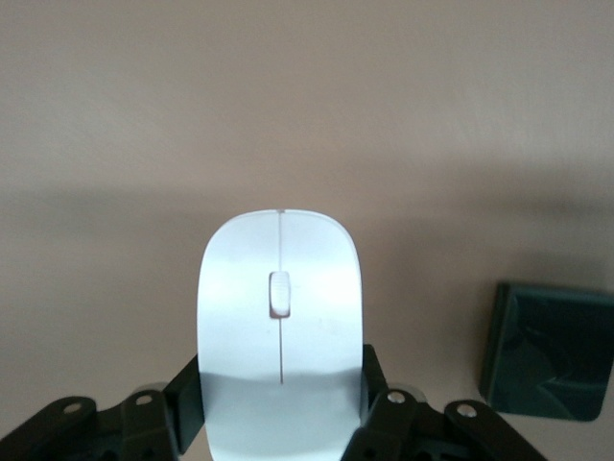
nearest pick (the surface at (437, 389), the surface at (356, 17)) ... The surface at (356, 17).
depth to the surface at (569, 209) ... 22.4 centimeters.
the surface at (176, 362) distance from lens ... 25.0 centimeters.
